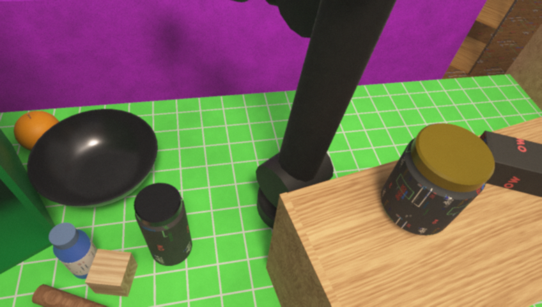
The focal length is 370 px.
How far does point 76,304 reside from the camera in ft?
1.55

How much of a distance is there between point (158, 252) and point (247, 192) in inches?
7.20

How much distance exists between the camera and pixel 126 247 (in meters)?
0.55

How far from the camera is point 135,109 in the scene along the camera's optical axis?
718 mm

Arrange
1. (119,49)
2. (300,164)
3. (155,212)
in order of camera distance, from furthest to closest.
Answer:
1. (119,49)
2. (300,164)
3. (155,212)

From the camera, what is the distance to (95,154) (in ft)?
2.10

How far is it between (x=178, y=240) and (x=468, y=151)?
1.154ft

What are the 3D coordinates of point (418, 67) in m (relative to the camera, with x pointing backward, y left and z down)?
(-1.099, -0.436, -0.254)

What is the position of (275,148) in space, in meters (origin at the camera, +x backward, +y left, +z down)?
(-0.687, -0.008, -0.009)

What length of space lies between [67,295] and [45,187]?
170mm

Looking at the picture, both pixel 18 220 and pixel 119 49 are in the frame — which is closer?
pixel 18 220

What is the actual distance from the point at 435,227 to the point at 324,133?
147 mm

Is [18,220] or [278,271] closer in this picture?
[278,271]

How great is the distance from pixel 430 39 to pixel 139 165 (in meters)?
0.84

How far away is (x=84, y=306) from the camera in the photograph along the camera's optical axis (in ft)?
1.55

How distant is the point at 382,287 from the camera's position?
1.101ft

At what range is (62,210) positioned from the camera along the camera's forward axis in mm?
577

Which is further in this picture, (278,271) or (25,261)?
(25,261)

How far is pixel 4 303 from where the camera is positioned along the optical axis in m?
0.49

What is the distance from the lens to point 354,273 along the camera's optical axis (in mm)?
342

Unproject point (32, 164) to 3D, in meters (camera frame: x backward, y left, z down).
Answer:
(-0.563, 0.361, 0.017)

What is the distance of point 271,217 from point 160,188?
0.593 feet

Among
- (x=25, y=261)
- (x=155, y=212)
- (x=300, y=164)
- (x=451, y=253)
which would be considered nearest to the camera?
(x=451, y=253)
